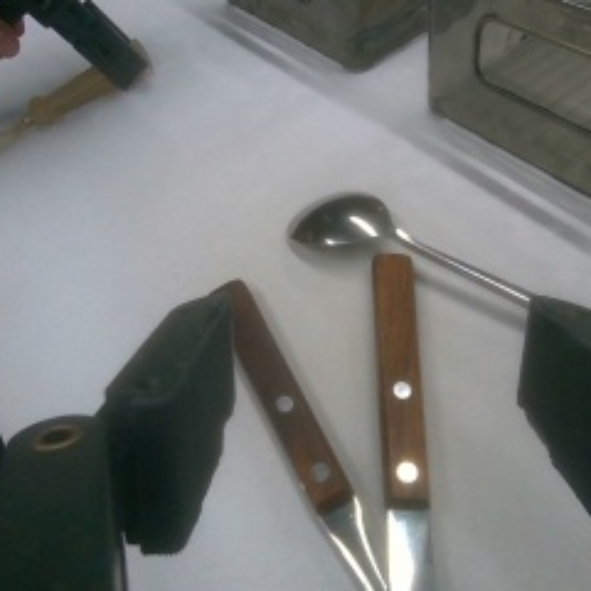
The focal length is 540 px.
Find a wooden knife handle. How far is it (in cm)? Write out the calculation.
Location: (405, 451)
Edges: (377, 381), (419, 379)
Apparent size = sqrt((419 - 377)^2 + (381 - 379)^2) = 42 px
True size: about 1.4 cm
Depth = focal length * true size / apparent size = 540 * 1.4 / 42 = 18.0 cm
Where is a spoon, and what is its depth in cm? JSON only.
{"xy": [345, 220], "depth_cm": 22.9}
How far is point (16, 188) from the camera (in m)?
0.29
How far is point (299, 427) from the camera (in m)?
0.17
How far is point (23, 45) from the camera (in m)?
0.38
